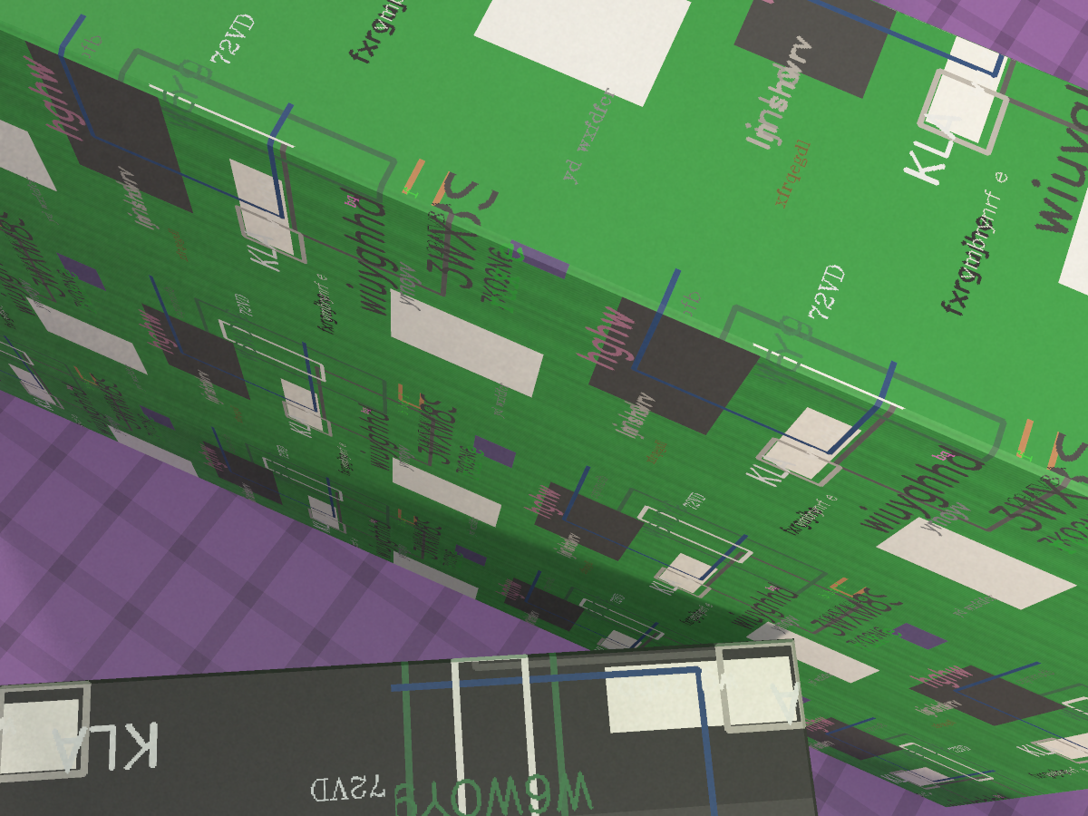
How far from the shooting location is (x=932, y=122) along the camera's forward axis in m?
0.17

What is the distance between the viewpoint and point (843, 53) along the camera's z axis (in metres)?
0.17

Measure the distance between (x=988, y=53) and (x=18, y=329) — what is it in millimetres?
202

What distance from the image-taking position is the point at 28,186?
0.663 ft

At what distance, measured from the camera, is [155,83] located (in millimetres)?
158

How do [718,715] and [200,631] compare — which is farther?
[200,631]

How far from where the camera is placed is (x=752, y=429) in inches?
6.86

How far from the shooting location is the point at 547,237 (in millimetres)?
156

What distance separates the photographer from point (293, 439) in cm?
27.1

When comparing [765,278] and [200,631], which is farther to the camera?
[200,631]

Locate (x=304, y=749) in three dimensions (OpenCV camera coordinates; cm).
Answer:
(-4.2, 5.9, 23.2)

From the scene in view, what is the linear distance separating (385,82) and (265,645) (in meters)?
0.20

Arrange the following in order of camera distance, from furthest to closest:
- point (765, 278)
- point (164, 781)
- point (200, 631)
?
point (200, 631) → point (164, 781) → point (765, 278)

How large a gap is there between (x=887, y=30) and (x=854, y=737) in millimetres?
185

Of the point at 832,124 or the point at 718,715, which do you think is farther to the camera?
the point at 718,715

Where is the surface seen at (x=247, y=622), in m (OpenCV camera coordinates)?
(-0.073, 0.053, 0.331)

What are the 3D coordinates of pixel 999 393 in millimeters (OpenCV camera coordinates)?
(53, -2, 156)

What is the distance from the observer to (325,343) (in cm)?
21.1

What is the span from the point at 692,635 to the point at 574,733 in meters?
0.05

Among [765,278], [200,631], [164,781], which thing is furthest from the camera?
[200,631]

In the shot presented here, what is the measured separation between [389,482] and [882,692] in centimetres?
10.6

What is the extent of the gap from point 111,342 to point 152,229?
0.230ft

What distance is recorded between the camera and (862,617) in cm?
22.6
